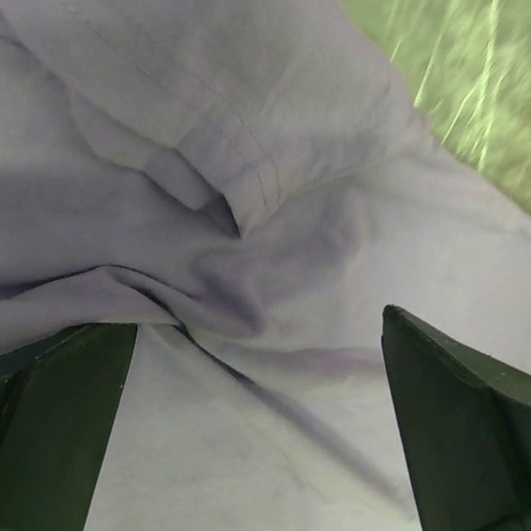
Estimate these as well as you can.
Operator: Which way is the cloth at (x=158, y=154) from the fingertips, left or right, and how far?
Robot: Estimate: 0.028 metres left.
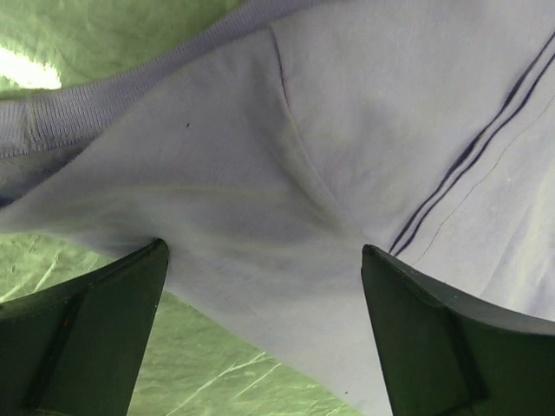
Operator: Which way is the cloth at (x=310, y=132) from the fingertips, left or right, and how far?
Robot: Estimate: 0.019 metres right.
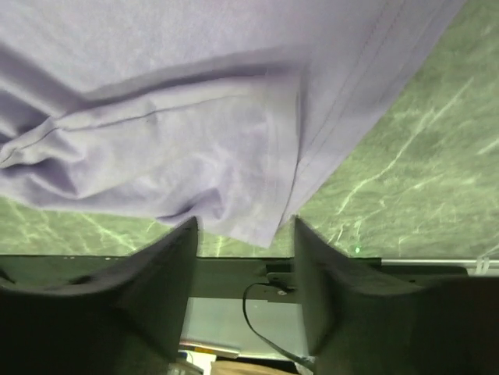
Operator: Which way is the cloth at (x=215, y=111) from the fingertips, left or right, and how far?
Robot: Estimate: 0.019 metres left.
